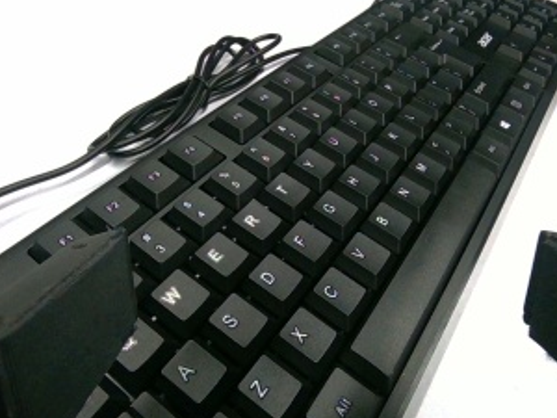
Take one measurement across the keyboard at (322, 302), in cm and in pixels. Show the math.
Physical size ≈ 13.8 cm
Edge pixels: (199, 120), (400, 417)
Size in the image = √((400 - 199)² + (417 - 120)²) = 359 px
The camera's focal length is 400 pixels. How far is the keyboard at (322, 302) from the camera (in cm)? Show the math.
Depth = focal length × physical size / size in the image = 400 × 13.8 / 359 = 15.4 cm
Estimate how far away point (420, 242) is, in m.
0.152
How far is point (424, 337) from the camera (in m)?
0.132
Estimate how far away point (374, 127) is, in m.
0.188
